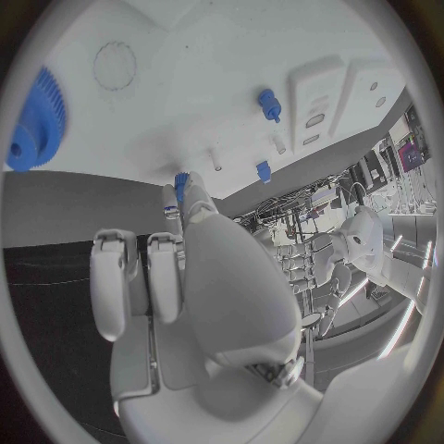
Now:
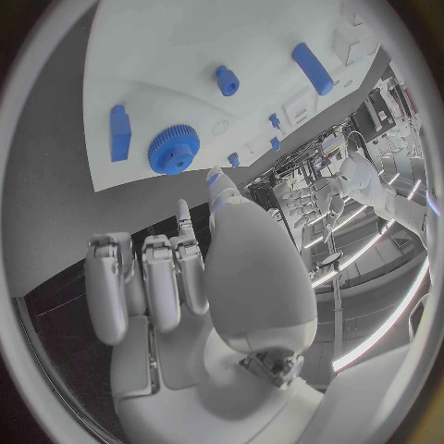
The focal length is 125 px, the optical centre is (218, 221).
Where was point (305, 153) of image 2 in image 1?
[295, 201]
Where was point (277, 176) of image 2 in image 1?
[259, 220]
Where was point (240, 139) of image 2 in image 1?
[192, 130]
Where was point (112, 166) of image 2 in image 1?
out of view
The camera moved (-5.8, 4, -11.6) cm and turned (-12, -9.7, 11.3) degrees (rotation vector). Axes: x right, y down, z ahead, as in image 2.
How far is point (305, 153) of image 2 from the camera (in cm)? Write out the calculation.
Same point in image 1: (295, 201)
Lens distortion: too large to triangulate
Depth by eye ≈ 56.7 cm
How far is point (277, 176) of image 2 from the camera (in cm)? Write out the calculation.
Same point in image 1: (259, 220)
Lens distortion: too large to triangulate
Depth by eye ≈ 72.7 cm
